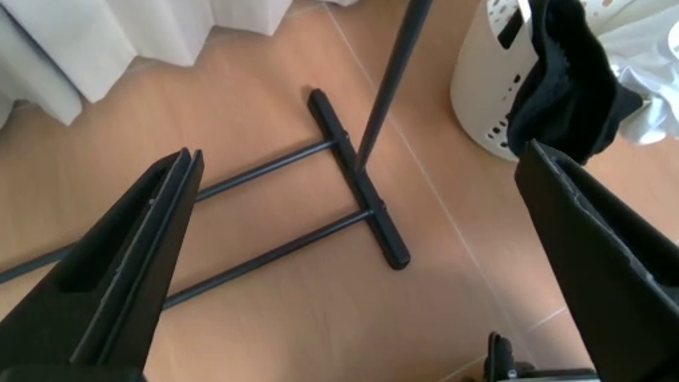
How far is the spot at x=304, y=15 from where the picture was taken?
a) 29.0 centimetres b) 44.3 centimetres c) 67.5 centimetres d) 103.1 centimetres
d
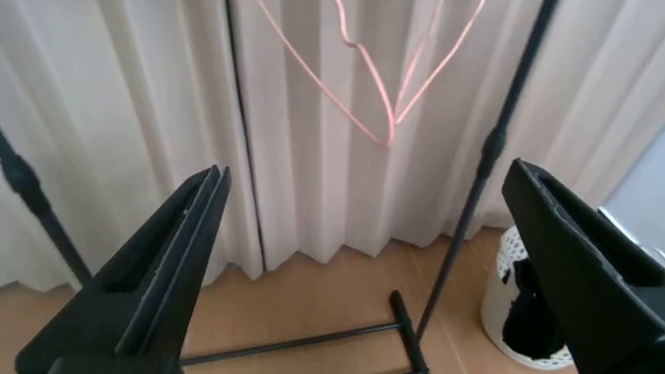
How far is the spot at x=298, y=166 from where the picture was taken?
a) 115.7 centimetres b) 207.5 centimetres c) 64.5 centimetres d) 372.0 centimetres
a
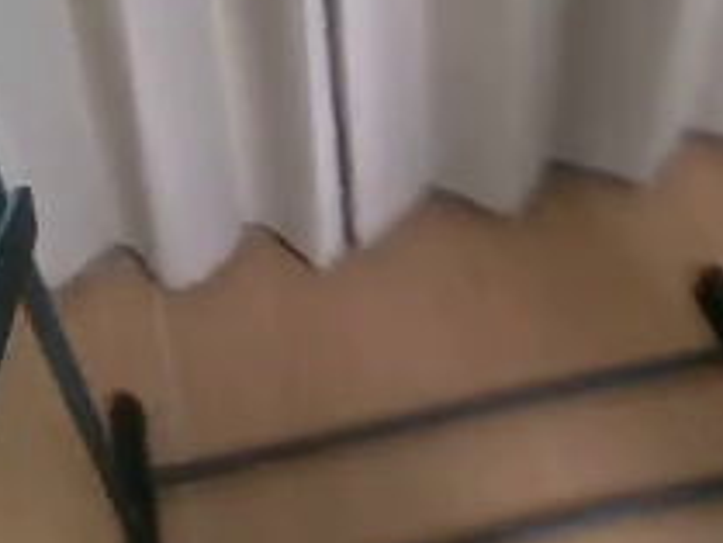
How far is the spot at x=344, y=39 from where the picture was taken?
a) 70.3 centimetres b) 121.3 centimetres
b
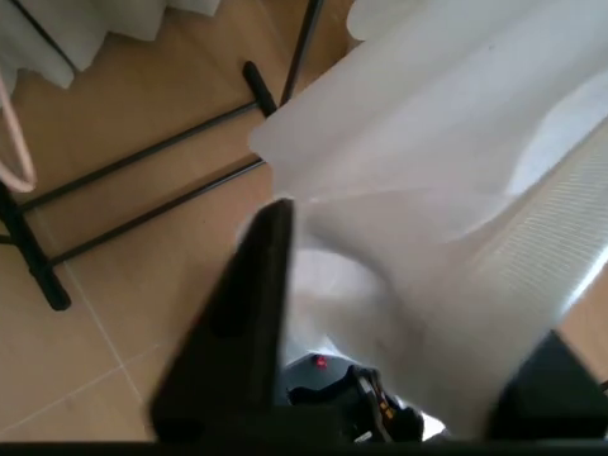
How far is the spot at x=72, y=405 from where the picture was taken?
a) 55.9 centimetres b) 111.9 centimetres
b
